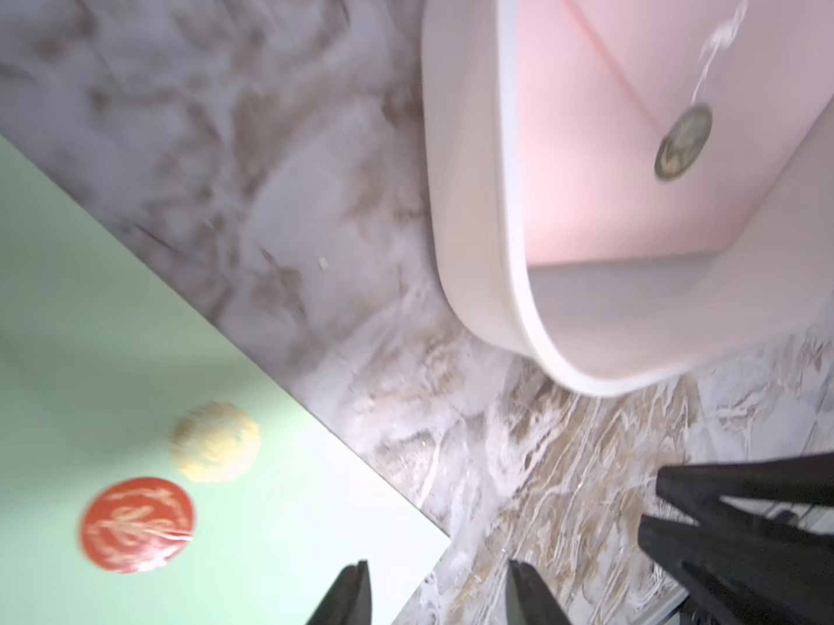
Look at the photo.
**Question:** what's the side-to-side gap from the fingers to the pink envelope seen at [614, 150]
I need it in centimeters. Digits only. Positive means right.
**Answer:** 7.2

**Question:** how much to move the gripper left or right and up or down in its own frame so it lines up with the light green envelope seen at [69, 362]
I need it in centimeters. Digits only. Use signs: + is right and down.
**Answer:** -10.3, -3.9

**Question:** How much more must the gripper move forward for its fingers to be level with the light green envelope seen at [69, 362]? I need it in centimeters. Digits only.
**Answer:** 3.4

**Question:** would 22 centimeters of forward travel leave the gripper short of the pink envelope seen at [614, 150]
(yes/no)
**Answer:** no

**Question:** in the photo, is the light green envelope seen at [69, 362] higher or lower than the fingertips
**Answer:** higher

